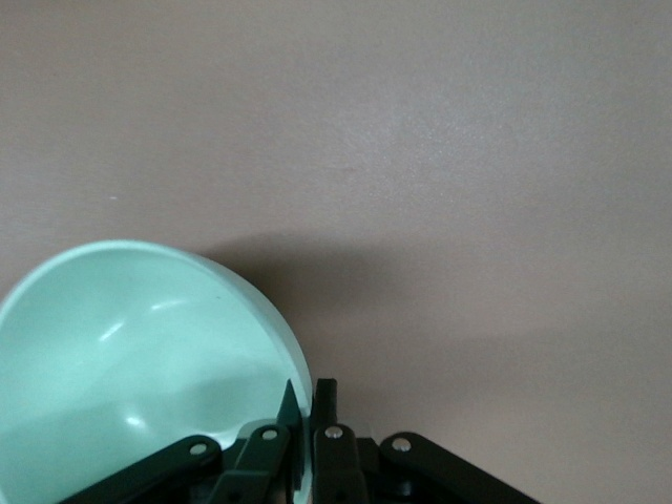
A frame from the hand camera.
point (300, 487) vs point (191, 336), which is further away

point (191, 336)

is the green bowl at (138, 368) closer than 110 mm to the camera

no

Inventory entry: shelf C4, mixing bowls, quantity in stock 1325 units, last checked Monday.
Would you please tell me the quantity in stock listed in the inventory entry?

The inventory entry lists 1325 units in stock.

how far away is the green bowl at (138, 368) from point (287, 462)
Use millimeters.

100 mm

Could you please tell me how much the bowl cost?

I'm sorry, but I can't tell the bowl's price from a photo.

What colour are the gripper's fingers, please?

Black, with silvery screws

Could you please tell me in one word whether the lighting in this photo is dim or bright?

Dim

